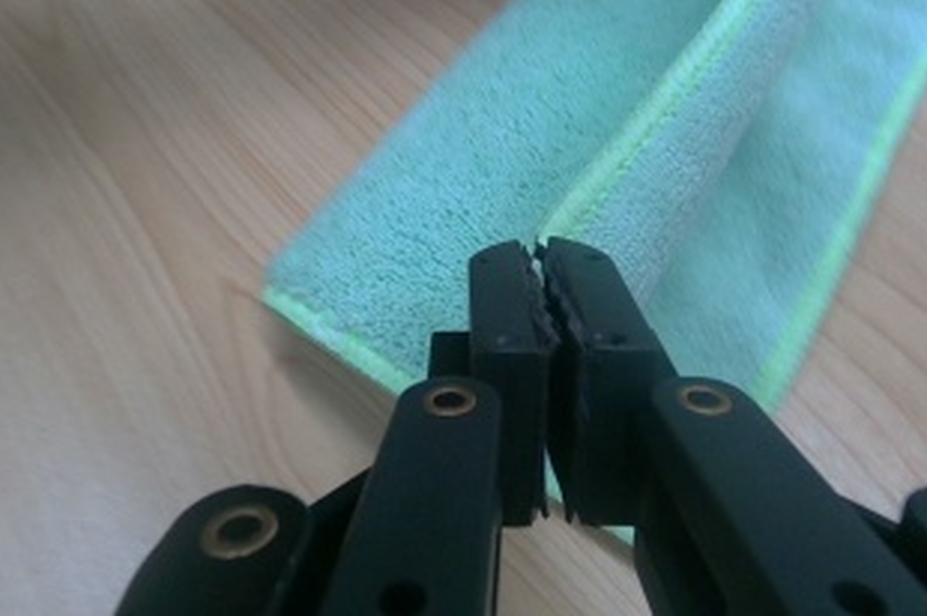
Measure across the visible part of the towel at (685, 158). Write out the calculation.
True size ~ 13.6 cm
Edge pixels: (464, 51), (854, 241)
Size in pixels = sqrt((854 - 464)**2 + (241 - 51)**2) = 434 px
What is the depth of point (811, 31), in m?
0.215
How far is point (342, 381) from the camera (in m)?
0.172
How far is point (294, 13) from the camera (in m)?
0.244
